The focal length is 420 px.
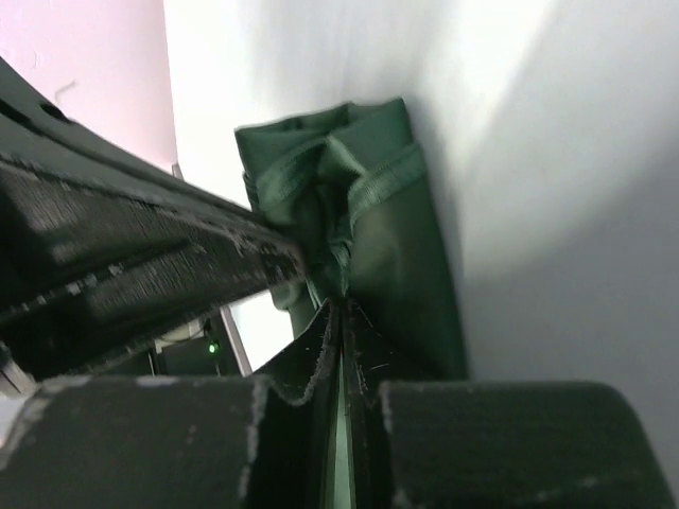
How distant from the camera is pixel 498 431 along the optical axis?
0.03 metres

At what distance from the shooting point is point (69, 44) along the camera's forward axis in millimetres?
445

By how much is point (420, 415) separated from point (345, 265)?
0.330 ft

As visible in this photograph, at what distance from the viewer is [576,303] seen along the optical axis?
0.264 feet

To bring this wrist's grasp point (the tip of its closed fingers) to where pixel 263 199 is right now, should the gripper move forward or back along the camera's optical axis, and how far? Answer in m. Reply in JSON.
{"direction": "back", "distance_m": 0.024}

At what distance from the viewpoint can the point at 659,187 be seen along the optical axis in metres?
0.06

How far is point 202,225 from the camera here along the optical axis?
0.374 feet

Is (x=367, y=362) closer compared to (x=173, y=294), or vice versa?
(x=367, y=362)

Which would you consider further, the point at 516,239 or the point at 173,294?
the point at 173,294

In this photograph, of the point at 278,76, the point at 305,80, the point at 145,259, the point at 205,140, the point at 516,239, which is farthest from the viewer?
the point at 205,140

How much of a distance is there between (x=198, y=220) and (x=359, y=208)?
4.4cm

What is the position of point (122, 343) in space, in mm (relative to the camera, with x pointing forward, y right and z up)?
(119, -64, -25)

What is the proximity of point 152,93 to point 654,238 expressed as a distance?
22.67 inches

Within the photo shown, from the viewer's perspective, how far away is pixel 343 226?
0.424 ft

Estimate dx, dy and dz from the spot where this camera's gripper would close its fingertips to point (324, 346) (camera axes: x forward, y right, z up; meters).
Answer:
(-0.052, -0.004, -0.004)

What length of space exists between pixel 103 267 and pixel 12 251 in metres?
0.02

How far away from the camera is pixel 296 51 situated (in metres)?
0.17

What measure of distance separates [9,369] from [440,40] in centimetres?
13.8

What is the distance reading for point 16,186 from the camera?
99 mm

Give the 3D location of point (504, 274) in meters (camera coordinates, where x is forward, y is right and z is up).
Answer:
(0.095, 0.037, -0.004)

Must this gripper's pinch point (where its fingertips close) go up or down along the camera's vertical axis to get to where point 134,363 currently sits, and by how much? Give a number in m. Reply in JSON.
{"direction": "down", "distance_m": 0.087}

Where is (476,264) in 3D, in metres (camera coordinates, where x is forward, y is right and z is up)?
(0.103, 0.033, -0.002)

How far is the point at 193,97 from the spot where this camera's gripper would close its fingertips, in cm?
34.2

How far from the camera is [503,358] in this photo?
101mm

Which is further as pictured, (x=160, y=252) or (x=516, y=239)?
(x=160, y=252)

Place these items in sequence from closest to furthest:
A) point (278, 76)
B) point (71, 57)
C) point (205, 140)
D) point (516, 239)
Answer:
point (516, 239) < point (278, 76) < point (205, 140) < point (71, 57)

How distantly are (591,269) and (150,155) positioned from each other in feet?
2.01
